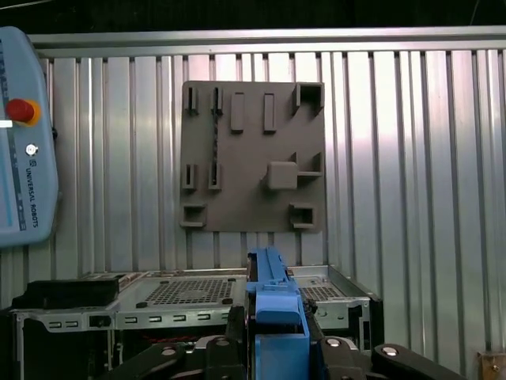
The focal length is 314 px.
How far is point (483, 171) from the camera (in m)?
0.465
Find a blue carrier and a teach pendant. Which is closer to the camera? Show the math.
Blue carrier: at (274, 316), depth ≈ 12.5 cm
Teach pendant: at (22, 143), depth ≈ 41.2 cm
Compare the depths: 12.5 < 41.2
Answer: blue carrier
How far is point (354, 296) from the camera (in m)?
0.329
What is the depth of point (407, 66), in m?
0.467
